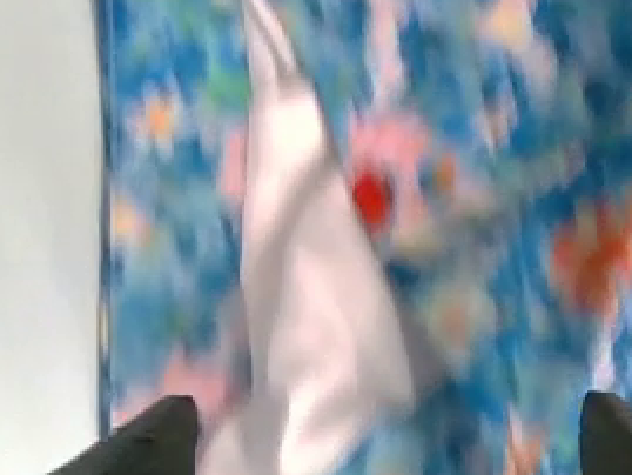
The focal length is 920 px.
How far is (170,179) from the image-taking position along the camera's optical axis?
0.925 feet

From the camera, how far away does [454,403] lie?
33.8cm

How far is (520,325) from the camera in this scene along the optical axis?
342mm

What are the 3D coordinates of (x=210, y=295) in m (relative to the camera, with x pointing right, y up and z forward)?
(-0.033, -0.019, 0.293)

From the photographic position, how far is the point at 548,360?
1.132ft

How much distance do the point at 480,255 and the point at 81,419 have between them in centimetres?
15.1

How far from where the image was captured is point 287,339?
0.31 meters

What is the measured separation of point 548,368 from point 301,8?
161 mm

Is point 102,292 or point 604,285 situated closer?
point 102,292

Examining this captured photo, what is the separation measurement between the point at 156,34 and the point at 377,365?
0.14 meters

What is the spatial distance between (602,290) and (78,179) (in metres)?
0.20

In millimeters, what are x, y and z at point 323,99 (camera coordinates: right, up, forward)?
(3, 44, 302)

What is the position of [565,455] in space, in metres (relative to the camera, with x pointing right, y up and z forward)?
(0.099, -0.087, 0.354)

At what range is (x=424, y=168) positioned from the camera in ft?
1.06

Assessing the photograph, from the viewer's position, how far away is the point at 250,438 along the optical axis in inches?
12.10

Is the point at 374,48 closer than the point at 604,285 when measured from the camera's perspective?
Yes

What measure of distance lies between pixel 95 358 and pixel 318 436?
8.5cm

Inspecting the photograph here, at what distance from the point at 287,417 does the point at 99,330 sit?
2.86 inches

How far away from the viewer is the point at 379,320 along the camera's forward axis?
325 mm

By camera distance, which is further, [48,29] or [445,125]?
[445,125]

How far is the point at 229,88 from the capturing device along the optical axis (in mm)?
287

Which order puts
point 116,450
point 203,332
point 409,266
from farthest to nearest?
point 409,266 → point 203,332 → point 116,450

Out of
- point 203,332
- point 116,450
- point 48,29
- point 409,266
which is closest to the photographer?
point 116,450
